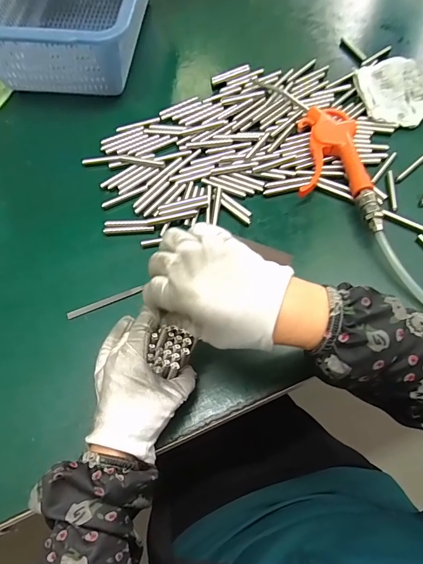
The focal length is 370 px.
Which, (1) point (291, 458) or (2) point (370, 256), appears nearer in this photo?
(2) point (370, 256)

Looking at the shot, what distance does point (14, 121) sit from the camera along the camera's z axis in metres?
0.56

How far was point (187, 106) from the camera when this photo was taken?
1.769 ft

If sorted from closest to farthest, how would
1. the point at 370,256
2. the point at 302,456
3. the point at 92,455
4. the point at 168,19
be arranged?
1. the point at 92,455
2. the point at 370,256
3. the point at 302,456
4. the point at 168,19

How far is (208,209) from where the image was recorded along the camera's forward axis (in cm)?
44.6

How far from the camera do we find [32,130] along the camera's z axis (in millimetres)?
547

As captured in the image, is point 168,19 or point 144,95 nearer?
point 144,95

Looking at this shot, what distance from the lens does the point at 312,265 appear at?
41.5cm

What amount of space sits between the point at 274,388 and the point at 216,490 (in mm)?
236

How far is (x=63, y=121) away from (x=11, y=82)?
0.275ft

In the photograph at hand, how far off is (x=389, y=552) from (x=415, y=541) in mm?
19

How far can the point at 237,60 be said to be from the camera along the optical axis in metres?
0.60

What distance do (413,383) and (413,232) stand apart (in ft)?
0.72

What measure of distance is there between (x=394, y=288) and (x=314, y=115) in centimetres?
24.4

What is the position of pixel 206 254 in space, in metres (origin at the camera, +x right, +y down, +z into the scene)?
(-0.002, -0.017, 0.269)

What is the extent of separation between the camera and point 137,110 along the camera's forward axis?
0.55 m

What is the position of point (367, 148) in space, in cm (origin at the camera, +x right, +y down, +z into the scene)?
(19.8, -16.3, 48.1)

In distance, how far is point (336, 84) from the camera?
0.54 m

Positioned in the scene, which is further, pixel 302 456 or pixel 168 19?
pixel 168 19

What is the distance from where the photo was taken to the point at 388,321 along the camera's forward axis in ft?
0.83

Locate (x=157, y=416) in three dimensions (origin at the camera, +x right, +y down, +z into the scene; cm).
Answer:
(-4.4, 11.3, 28.9)

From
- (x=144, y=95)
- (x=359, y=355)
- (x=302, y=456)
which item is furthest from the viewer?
(x=144, y=95)

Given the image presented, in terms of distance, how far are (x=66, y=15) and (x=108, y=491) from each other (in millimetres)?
724
